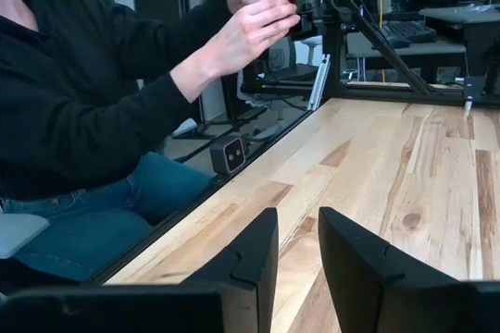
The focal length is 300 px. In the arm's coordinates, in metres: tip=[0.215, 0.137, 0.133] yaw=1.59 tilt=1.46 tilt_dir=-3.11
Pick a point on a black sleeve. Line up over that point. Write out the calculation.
Black sleeve: at (40, 130)
Going straight down, the gripper lands: below the picture
Error right in the picture ≈ -0.312 m
Error up in the picture ≈ 0.276 m
Picture right, in the arm's axes = (cos(yaw), sin(yaw)) = (cos(1.59), sin(1.59)) = (-0.019, 1.000)
Picture up, in the arm's axes = (-sin(yaw), cos(yaw)) = (-1.000, -0.019)
Move = error right * picture right + error up * picture up = -0.312 * (-0.019, 1.000) + 0.276 * (-1.000, -0.019) = (-0.270, -0.317) m
Goal = tip + move = (0.215, 0.137) + (-0.270, -0.317) = (-0.055, -0.180) m
Length of the move = sqrt((-0.270)^2 + (-0.317)^2) = 0.416 m
Lined up already (within 0.02 m)? 0.416 >= 0.02, so no
